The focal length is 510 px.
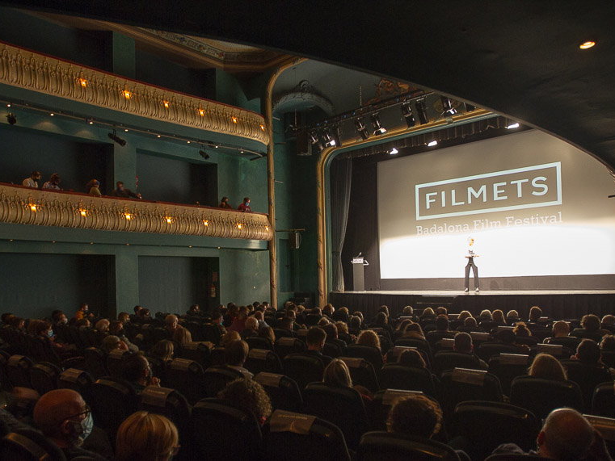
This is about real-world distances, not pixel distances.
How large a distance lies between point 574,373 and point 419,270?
12.6 metres

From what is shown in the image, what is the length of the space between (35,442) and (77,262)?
44.0 ft

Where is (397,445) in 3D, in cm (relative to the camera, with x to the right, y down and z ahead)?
(34, 81, 191)

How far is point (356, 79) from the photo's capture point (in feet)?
56.7

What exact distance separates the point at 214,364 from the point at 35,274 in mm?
10126

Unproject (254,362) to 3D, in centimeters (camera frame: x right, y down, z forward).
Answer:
(-51, 128, 487)

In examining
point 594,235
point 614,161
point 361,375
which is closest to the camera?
point 361,375

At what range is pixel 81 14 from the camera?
226 cm

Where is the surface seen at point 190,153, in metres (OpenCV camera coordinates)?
(-3.83, -2.51, 16.54)

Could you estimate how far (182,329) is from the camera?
6.04m

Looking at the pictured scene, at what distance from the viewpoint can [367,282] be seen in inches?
712

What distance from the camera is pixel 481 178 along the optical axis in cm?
1537

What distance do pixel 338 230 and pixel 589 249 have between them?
27.2 feet

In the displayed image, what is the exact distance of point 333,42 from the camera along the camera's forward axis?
2784 mm

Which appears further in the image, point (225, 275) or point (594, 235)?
point (225, 275)

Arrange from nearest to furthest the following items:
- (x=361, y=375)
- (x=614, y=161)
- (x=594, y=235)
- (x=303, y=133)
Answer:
(x=361, y=375), (x=614, y=161), (x=594, y=235), (x=303, y=133)

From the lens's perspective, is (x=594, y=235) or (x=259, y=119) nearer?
(x=594, y=235)

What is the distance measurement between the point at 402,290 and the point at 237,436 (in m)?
14.9

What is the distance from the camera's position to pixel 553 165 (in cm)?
1403

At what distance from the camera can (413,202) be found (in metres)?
17.0

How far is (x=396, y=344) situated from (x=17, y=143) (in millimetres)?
11852

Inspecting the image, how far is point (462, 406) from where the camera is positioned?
8.89 ft

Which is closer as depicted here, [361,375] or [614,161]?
[361,375]
